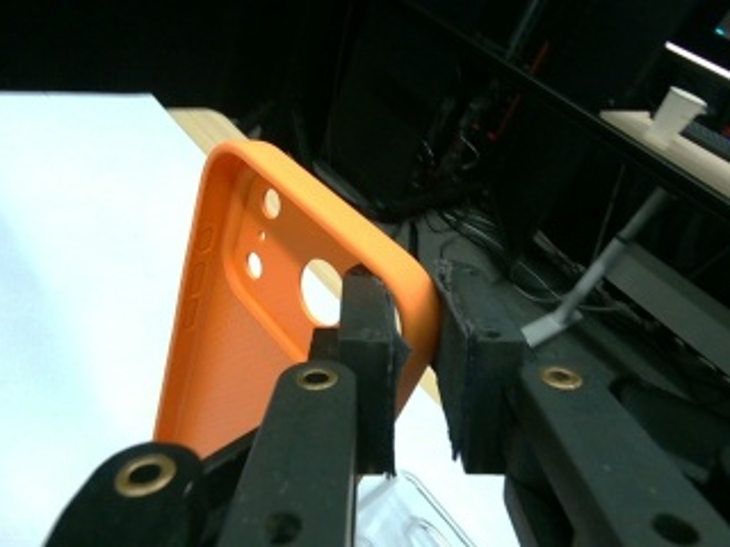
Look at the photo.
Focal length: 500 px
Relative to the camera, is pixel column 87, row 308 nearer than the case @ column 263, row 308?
No.
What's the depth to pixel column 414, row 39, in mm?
1440 millimeters.
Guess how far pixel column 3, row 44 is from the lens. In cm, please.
109.1 centimeters.
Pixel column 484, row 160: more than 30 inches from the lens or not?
Yes.
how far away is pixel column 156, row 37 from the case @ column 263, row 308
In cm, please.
145.2 centimeters.
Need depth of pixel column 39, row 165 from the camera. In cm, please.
45.8 centimeters.
